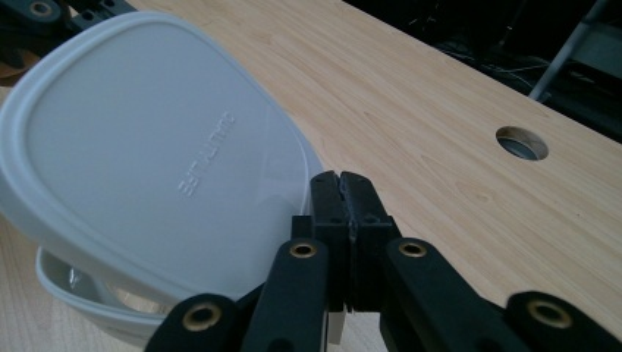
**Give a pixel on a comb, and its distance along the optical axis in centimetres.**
The camera can't see the comb from here.

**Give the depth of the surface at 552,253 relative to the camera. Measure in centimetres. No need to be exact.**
~24 cm

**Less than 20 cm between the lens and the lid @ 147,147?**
yes

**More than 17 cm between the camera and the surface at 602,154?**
yes

